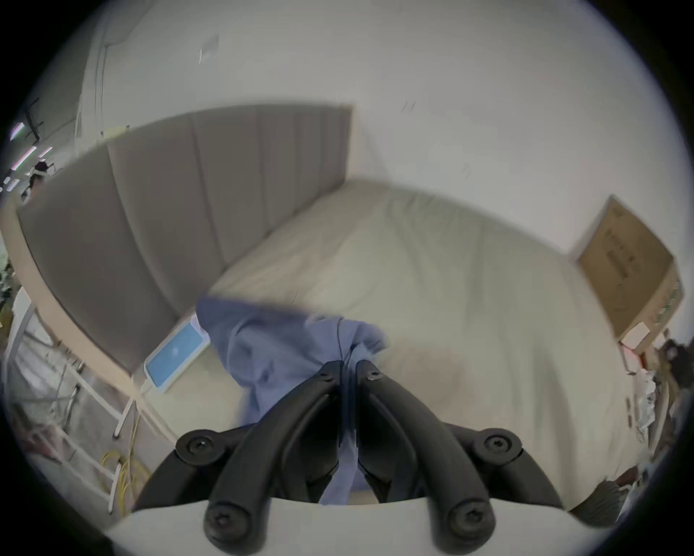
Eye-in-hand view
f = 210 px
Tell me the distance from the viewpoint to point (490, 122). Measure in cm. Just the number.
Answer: 58.6
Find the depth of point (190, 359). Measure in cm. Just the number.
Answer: 26.1
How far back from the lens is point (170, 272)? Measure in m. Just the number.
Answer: 0.287
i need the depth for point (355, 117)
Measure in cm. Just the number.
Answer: 80.9
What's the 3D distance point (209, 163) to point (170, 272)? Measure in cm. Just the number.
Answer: 21.3
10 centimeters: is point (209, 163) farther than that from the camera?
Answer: Yes.
